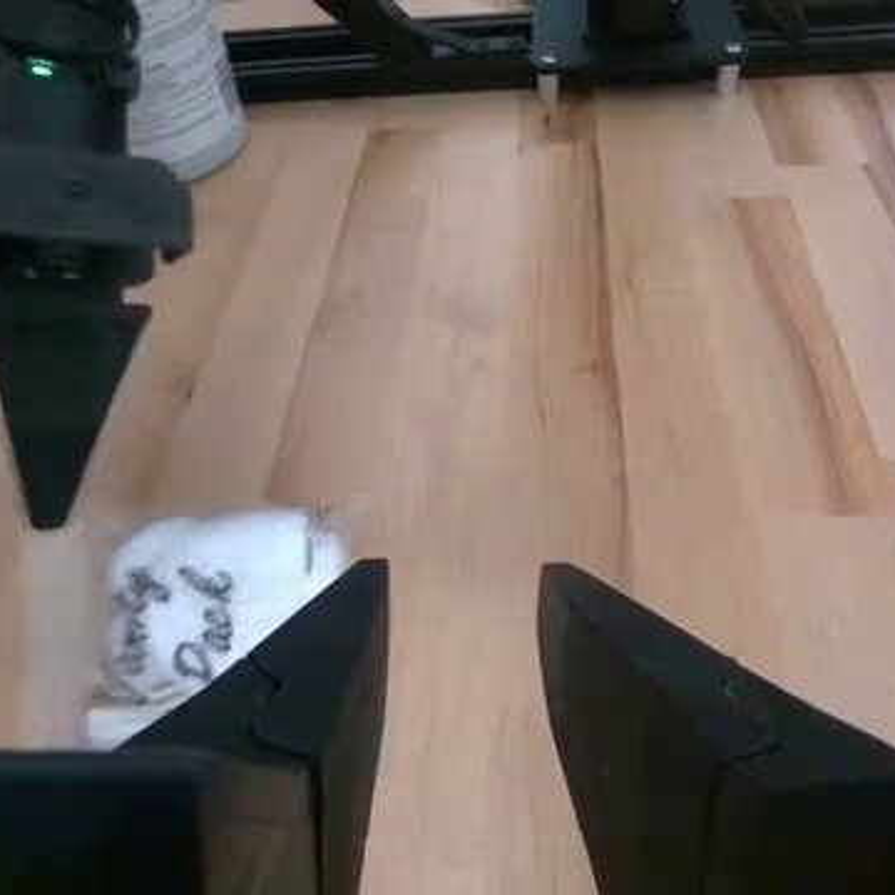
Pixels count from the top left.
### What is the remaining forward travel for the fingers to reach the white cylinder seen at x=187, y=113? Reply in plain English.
Along the gripper's pointing direction, the white cylinder seen at x=187, y=113 lies ahead of the fingertips by 39.4 cm.

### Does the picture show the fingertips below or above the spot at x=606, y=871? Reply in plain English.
The fingertips appear above the spot at x=606, y=871 in the picture.

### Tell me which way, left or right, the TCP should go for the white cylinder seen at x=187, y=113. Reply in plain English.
To bring the tool in line with the white cylinder seen at x=187, y=113, nudge it left.

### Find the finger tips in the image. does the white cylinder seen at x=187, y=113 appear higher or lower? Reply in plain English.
The white cylinder seen at x=187, y=113 is higher in the image.

